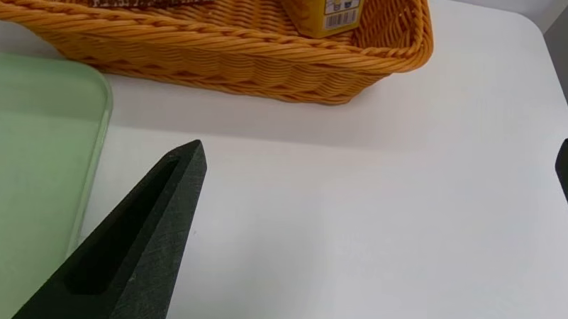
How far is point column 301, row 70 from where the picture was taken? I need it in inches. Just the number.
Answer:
13
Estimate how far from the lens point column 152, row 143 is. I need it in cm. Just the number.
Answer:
34
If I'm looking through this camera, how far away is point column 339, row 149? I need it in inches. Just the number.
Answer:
14
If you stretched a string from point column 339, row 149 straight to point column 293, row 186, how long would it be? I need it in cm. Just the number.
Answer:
5
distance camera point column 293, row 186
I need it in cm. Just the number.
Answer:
34
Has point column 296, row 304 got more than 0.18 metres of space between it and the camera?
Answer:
yes
